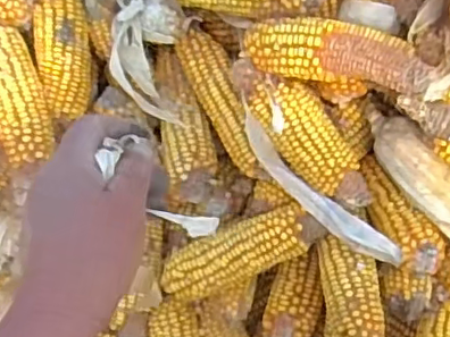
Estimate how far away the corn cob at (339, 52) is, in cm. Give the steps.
Opposite edges: (242, 43), (434, 70)
Physical size ~ 16.0 cm
Size in pixels = sqrt((434 - 242)**2 + (70 - 43)**2) = 194 px
Focal length ~ 670 px
Depth = focal length * physical size / size in pixels = 670 * 16.0 / 194 = 55.3 cm
